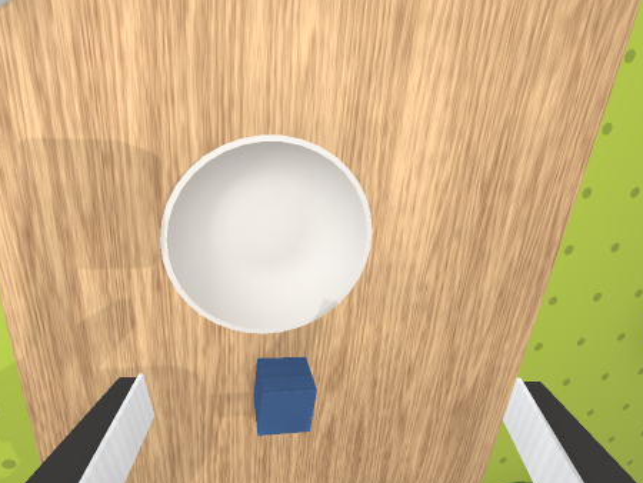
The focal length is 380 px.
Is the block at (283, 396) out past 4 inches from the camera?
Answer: yep
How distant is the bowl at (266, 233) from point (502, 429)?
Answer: around 11.7 inches
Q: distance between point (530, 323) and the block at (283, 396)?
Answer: around 8.3 inches
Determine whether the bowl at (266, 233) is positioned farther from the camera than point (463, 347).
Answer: nope
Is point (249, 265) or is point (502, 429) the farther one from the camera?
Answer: point (502, 429)
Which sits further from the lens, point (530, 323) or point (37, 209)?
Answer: point (530, 323)
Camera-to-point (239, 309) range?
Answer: around 8.8 inches
